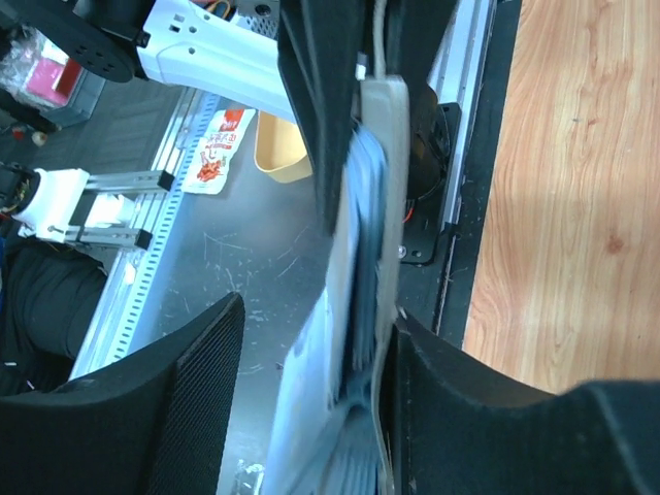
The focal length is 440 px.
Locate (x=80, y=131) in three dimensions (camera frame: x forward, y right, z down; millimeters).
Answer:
(3091, -1754, -817)

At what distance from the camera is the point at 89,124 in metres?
3.068

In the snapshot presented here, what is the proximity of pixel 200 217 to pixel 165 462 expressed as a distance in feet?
2.123

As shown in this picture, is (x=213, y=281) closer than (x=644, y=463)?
No

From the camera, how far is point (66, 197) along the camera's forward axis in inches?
34.41

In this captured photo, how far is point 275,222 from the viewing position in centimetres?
60.3

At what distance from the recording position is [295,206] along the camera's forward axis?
59.4 cm

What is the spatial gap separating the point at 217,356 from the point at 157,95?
2.897 metres

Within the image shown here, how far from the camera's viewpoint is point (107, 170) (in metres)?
2.654

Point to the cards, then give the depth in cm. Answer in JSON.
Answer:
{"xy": [349, 340], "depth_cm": 11.3}

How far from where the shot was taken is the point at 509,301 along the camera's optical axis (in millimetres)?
411

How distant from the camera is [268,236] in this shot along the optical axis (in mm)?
601

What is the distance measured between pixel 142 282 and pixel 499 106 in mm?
576

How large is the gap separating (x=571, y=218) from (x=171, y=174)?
0.623 metres

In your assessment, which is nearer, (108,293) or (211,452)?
(211,452)

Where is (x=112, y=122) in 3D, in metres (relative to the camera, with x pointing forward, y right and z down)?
(2.867, -1.416, -0.817)

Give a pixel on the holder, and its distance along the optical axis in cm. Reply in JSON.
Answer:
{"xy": [389, 144], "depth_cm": 12.1}

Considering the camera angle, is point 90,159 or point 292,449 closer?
point 292,449

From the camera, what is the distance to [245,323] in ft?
1.851
